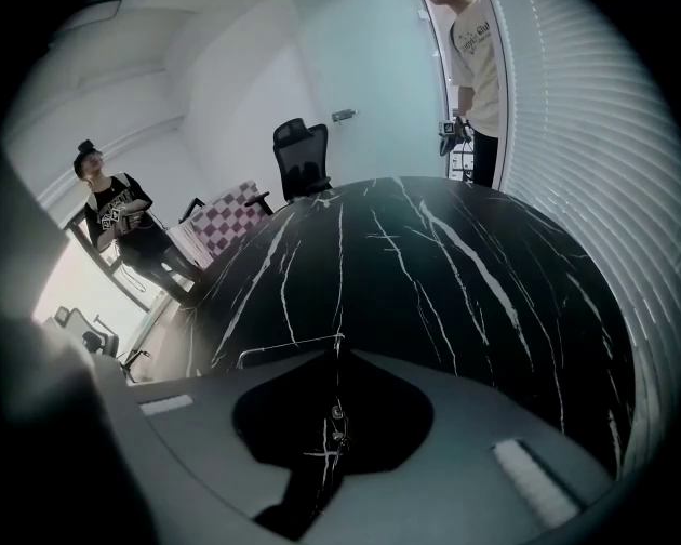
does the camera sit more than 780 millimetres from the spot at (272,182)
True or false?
true
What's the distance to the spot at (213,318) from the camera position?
roughly 224 millimetres
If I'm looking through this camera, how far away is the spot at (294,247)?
roughly 299 millimetres
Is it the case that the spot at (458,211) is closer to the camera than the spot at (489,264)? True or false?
false
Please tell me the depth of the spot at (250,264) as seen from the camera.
roughly 303 millimetres
